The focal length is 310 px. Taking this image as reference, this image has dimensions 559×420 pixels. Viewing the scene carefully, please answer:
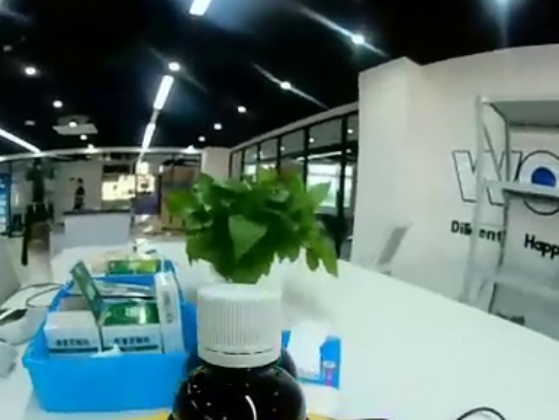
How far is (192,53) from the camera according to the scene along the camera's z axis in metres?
3.36

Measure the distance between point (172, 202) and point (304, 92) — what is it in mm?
4138

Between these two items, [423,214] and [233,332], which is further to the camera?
[423,214]

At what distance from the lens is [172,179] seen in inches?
239.09

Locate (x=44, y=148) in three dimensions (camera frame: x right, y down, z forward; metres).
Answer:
(-4.721, -1.546, 4.909)

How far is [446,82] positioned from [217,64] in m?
2.74

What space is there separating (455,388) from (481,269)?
6.129 feet

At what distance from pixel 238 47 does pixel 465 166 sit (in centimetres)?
272.3

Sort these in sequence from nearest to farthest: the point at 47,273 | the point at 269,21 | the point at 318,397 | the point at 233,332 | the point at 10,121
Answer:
the point at 233,332 < the point at 318,397 < the point at 47,273 < the point at 269,21 < the point at 10,121

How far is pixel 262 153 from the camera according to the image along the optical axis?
6166 millimetres

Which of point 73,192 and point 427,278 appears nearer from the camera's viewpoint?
point 427,278

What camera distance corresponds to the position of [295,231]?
0.59 meters

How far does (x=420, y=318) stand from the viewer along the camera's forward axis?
63.2 cm

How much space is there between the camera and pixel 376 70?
2.95 meters

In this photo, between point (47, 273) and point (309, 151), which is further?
point (309, 151)

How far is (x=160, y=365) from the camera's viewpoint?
0.892 ft

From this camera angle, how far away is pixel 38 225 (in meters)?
0.64

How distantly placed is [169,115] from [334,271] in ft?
18.21

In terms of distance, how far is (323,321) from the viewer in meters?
0.59

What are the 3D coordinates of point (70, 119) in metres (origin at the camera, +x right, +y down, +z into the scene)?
(-3.840, -1.938, 4.698)

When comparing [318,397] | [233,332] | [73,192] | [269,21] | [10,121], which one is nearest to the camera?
[233,332]

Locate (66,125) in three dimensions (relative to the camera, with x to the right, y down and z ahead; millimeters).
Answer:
(-4051, -1891, 4828)

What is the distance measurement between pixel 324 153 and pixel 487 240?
9.771 feet
